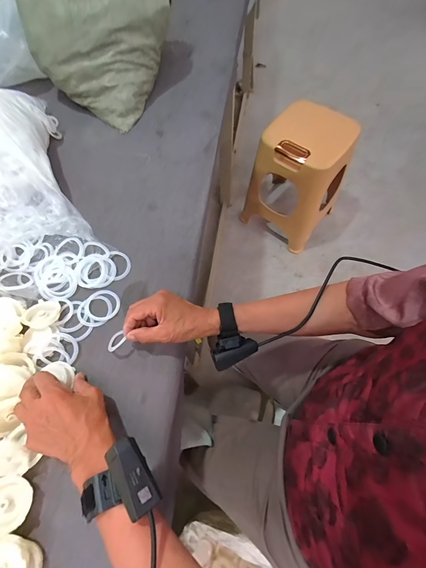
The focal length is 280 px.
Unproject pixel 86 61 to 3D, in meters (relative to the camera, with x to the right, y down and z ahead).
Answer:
(-0.282, -0.495, 0.620)

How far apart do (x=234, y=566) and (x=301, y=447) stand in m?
0.546

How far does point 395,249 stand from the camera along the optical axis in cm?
137.3

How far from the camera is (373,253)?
139.6cm

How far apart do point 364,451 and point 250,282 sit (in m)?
1.080

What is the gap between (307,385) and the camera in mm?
516

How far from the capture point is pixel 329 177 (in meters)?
1.046

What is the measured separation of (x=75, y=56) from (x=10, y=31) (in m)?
0.207

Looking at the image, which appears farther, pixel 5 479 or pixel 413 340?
pixel 5 479

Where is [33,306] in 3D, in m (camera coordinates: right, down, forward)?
(-0.303, 0.037, 0.471)

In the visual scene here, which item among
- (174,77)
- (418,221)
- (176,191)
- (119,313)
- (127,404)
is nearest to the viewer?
(127,404)

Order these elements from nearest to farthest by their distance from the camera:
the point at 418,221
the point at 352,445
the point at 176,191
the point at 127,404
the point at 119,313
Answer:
the point at 352,445 → the point at 127,404 → the point at 119,313 → the point at 176,191 → the point at 418,221

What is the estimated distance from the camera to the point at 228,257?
1350 millimetres

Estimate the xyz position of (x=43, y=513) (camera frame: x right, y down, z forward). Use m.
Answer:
(-0.219, 0.296, 0.360)

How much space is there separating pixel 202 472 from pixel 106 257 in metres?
0.451

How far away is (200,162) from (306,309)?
15.79 inches

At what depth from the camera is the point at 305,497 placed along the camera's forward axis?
392 mm

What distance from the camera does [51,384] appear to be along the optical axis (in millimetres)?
357

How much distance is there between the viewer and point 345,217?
1400mm

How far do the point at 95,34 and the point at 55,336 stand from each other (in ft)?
2.065

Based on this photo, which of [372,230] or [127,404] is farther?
[372,230]

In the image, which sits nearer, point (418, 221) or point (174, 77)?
point (174, 77)

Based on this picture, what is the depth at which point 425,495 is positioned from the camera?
18.3cm
